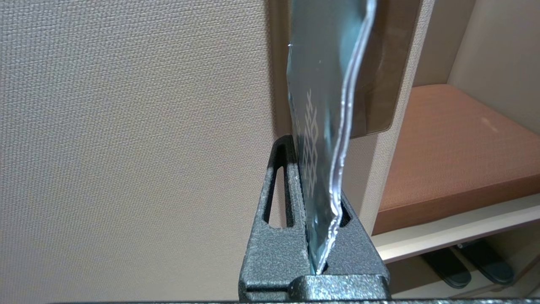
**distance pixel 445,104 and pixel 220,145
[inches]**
~34.0 in.

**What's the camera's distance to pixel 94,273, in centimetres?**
~21.4 cm.

